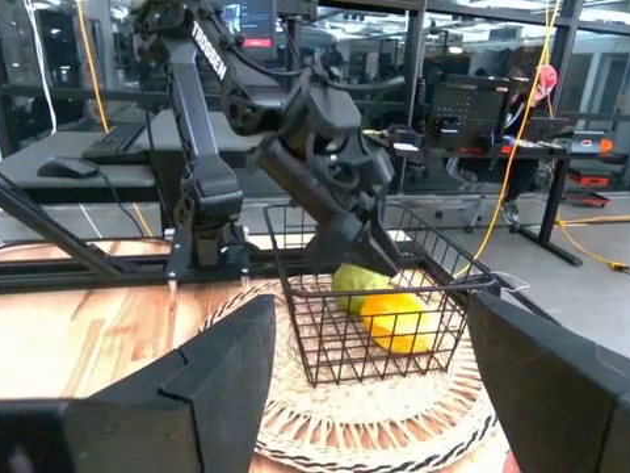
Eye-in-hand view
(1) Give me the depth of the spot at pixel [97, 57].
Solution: roughly 328.2 centimeters
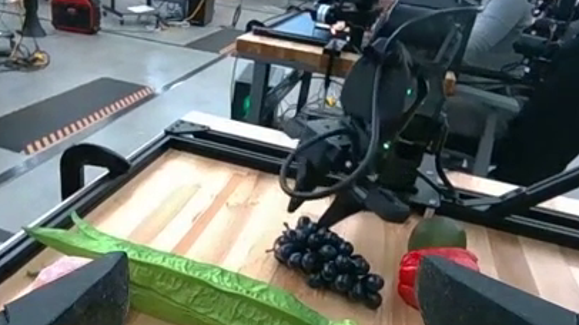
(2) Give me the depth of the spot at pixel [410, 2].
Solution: roughly 50.0 centimeters
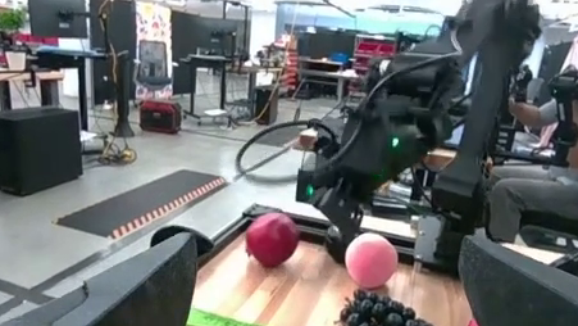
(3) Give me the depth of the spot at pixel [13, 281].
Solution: roughly 203.9 centimeters
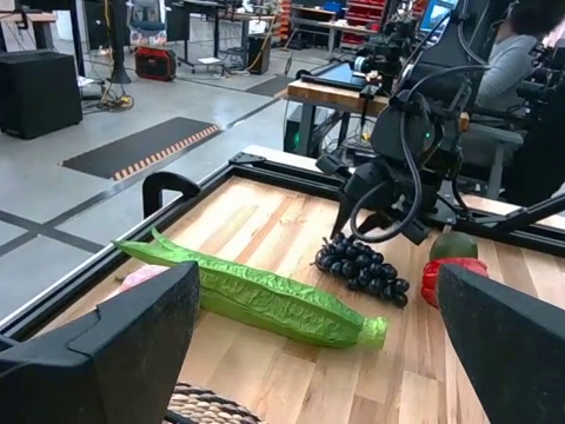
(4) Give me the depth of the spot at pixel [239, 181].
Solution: roughly 74.2 centimeters
